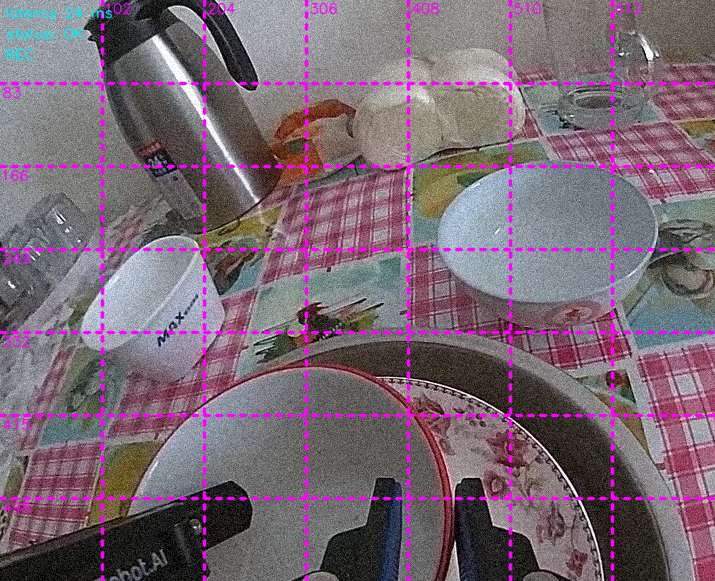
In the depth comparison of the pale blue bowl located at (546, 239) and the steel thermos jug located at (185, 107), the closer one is the pale blue bowl.
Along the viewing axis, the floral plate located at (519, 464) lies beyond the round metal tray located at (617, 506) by 32 millimeters.
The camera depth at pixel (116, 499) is 281 millimeters.
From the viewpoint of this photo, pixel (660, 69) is 295 millimeters away.
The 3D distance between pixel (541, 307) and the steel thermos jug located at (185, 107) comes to 382 millimeters.
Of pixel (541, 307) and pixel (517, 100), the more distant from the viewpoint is pixel (517, 100).
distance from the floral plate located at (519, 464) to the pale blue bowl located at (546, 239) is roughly 142 millimeters
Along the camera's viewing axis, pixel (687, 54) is 437 millimeters out.
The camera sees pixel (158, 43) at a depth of 386 millimeters.
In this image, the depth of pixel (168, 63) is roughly 397 millimeters.
